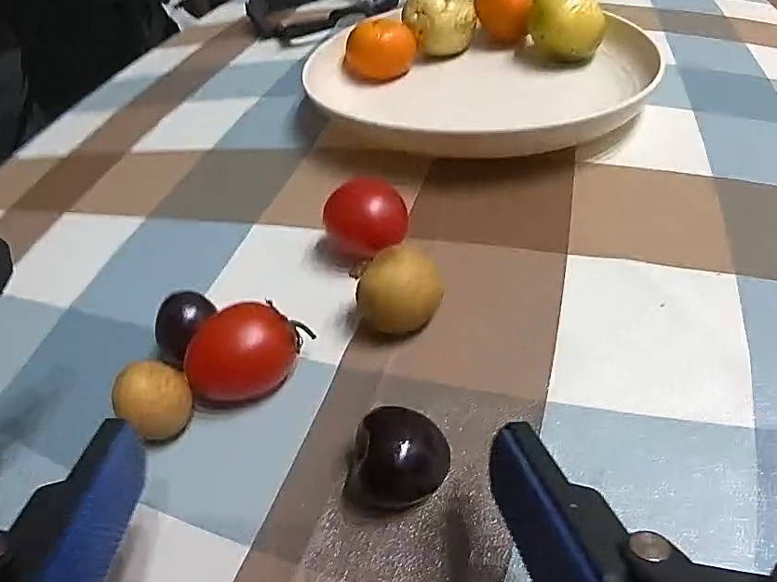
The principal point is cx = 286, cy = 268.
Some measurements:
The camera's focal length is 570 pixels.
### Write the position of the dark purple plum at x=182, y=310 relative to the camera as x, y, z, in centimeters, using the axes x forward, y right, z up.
(18.8, -4.4, -0.8)

